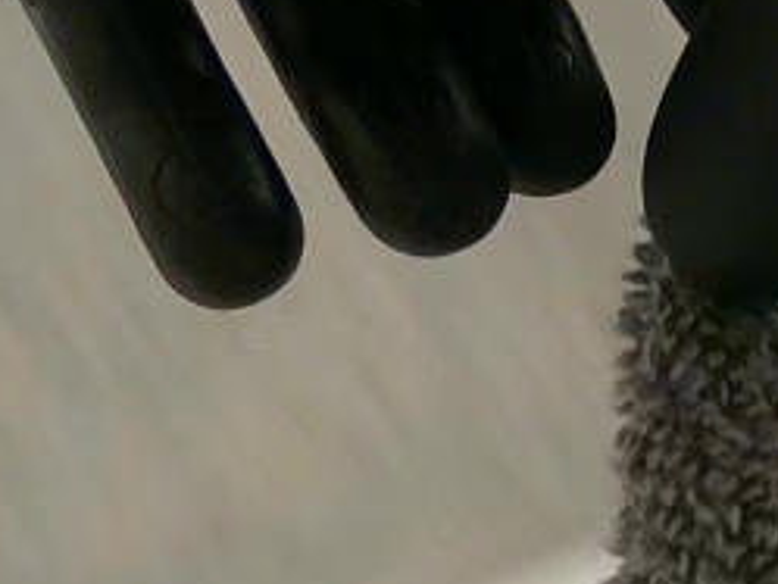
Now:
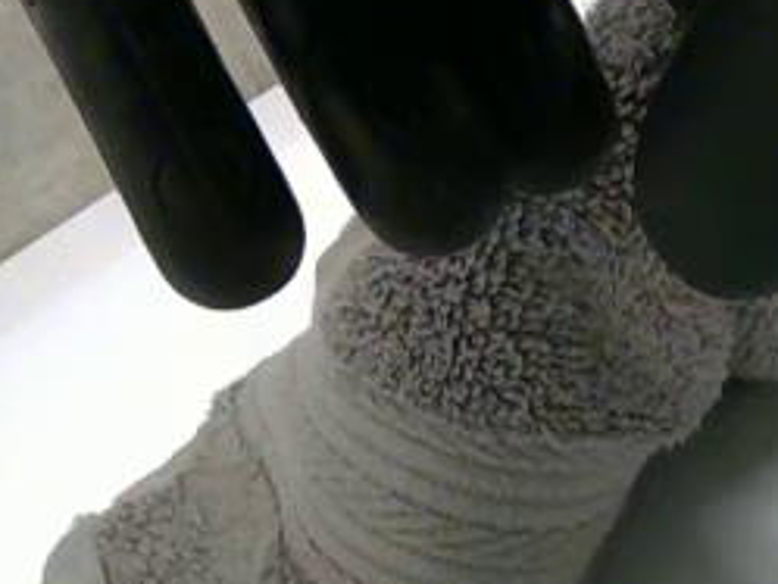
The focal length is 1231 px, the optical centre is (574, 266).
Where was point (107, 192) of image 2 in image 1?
out of view
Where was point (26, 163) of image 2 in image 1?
[395, 571]
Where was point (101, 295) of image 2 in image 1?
out of view
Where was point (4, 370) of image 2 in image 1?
out of view
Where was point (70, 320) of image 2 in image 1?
out of view
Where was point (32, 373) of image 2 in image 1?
out of view
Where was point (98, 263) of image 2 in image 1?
out of view
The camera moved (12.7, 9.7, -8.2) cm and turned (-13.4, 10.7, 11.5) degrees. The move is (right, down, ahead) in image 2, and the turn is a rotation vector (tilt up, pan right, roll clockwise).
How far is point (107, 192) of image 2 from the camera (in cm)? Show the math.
In image 1: out of view, so can't triangulate
Estimated depth ≈ 73.3 cm
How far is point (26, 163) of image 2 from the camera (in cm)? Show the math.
In image 1: (395, 571)
Lens distortion: small
Corrected for the turn = (395, 571) rotated by (13.4, -10.7, -11.5) degrees = (199, 337)
Parallax in y = 337 − 163 = 174 px
Pixels from centre = 337 − 266 = 71 px
Depth = (focal length × move down − pixels from centre × move ahead) ÷ parallax = (1231 × 9.7 − 71 × (-8.2)) ÷ 174 = (11940.7 − (-582.2)) ÷ 174 = 12522.9 ÷ 174 = 72.0 cm
